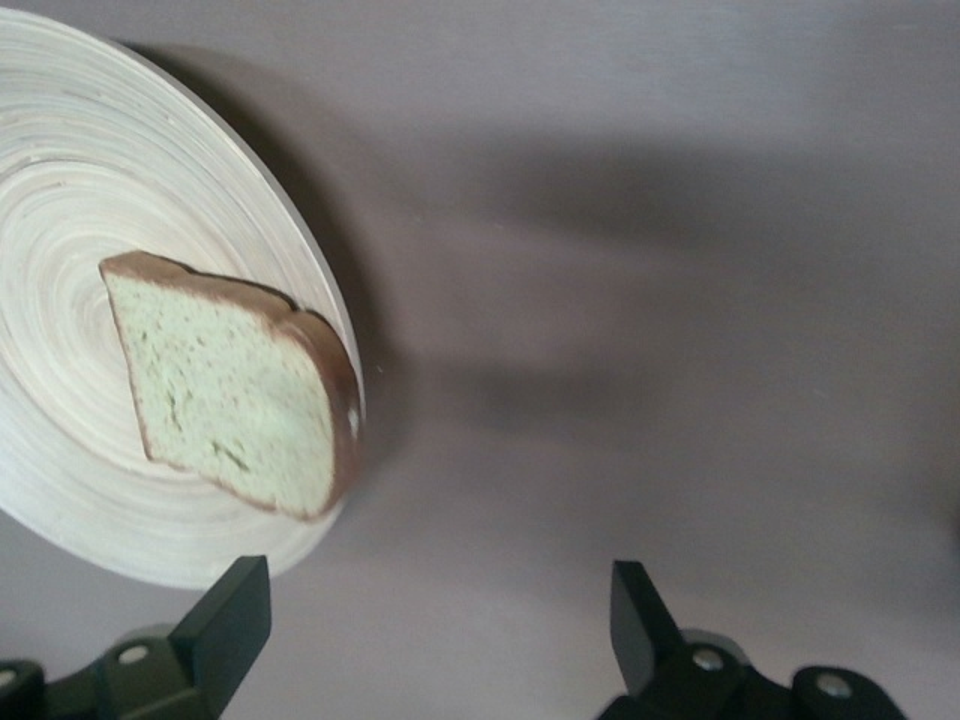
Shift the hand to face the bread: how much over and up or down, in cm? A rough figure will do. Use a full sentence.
Lining up the fingers on the bread means moving them 10 centimeters left and 4 centimeters up.
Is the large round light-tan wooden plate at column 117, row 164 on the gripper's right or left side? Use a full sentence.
The large round light-tan wooden plate is positioned to the gripper's left.
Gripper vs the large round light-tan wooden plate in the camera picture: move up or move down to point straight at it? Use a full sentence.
Aiming the end effector at the large round light-tan wooden plate requires, in the camera image, a move up.
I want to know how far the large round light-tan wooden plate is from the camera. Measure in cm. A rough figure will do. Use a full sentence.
From the viewpoint of this photo, the large round light-tan wooden plate is 27 centimeters away.
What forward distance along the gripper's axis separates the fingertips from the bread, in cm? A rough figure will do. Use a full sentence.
Only counting the approach direction, the bread is forward of the fingertip plane by 11 centimeters.
